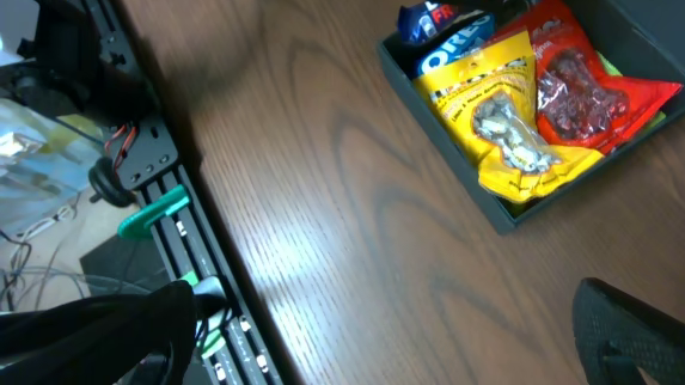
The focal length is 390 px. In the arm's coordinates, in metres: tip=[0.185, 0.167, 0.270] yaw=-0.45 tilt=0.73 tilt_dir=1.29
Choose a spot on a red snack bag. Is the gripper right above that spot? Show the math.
Red snack bag: pixel (595, 108)
Spot straight below the gripper: (424, 289)
Error right in the image ~ 0.147 m
Error up in the image ~ 0.146 m
Image right, in the arm's axes = (cos(yaw), sin(yaw)) = (cos(-0.45), sin(-0.45)) = (0.900, -0.435)
Image up, in the arm's axes = (-sin(yaw), cos(yaw)) = (0.435, 0.900)
Move = error right * image right + error up * image up = 0.147 * (0.900, -0.435) + 0.146 * (0.435, 0.900) = (0.196, 0.067) m
Goal = tip + move = (0.185, 0.167) + (0.196, 0.067) = (0.381, 0.234) m
Length of the move = sqrt(0.196**2 + 0.067**2) = 0.207 m
Lined up (within 0.02 m)? 0.207 >= 0.02, so no
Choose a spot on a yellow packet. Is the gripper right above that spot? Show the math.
Yellow packet: pixel (479, 91)
Spot straight below the gripper: (424, 289)
Error right in the image ~ 0.053 m
Error up in the image ~ 0.158 m
Image right, in the arm's axes = (cos(yaw), sin(yaw)) = (cos(-0.45), sin(-0.45)) = (0.900, -0.435)
Image up, in the arm's axes = (-sin(yaw), cos(yaw)) = (0.435, 0.900)
Move = error right * image right + error up * image up = 0.053 * (0.900, -0.435) + 0.158 * (0.435, 0.900) = (0.116, 0.119) m
Goal = tip + move = (0.185, 0.167) + (0.116, 0.119) = (0.301, 0.286) m
Length of the move = sqrt(0.116**2 + 0.119**2) = 0.166 m
Lined up (within 0.02 m)? 0.166 >= 0.02, so no
